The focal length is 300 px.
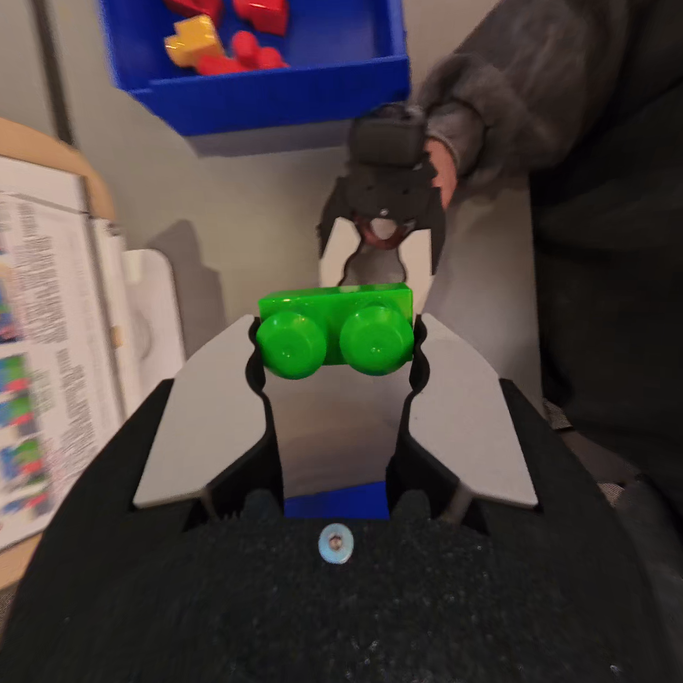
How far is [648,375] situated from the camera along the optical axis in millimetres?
301

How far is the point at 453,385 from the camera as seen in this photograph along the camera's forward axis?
0.285 ft

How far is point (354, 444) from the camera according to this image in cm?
41.8

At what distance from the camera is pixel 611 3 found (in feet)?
0.836

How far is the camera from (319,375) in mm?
408

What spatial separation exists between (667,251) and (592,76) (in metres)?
0.185

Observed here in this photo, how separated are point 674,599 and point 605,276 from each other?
11.74 inches

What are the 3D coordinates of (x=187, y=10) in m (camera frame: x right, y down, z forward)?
(-0.183, -0.394, 0.345)

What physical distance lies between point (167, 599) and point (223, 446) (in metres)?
0.029

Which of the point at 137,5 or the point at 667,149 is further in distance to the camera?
the point at 137,5

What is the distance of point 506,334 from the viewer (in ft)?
1.325

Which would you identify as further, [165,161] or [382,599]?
[165,161]

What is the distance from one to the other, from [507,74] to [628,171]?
0.161 m

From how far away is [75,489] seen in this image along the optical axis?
61mm

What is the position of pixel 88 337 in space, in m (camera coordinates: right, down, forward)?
(-0.219, -0.004, 0.254)

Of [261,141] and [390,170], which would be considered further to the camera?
[261,141]

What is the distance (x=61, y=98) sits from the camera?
36.8 centimetres

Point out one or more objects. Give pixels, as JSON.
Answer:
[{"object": "green block", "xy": [335, 334]}]
